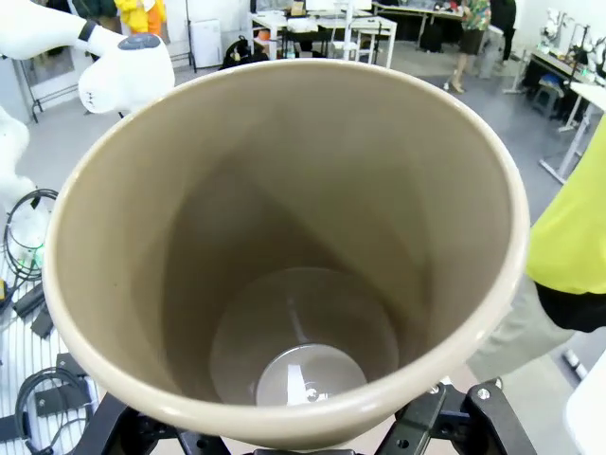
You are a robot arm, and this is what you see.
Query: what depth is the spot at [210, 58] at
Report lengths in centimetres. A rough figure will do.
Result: approx. 338 centimetres
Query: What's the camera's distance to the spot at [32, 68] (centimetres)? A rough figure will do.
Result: approx. 251 centimetres
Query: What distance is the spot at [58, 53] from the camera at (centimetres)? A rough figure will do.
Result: approx. 257 centimetres
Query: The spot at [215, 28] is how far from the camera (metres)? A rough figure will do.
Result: approx. 3.13 metres
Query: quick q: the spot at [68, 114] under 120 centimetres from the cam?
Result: nope
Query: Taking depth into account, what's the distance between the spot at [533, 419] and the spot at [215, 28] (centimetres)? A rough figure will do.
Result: approx. 418 centimetres
